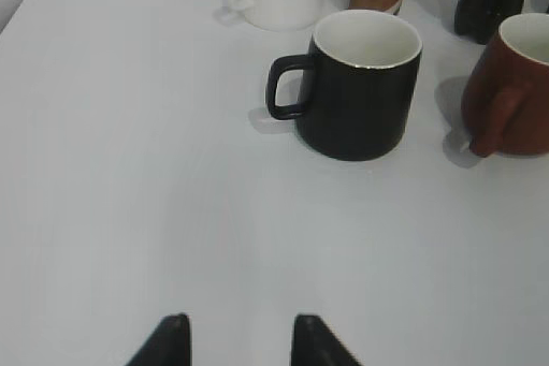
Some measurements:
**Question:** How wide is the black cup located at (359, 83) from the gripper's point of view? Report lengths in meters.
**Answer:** Around 0.105 m

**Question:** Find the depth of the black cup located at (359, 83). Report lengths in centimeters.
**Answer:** Around 37.6 cm

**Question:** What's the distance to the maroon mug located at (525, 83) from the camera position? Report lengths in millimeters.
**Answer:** Around 379 mm

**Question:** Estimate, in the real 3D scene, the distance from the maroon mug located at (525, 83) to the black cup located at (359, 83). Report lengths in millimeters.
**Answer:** Around 119 mm

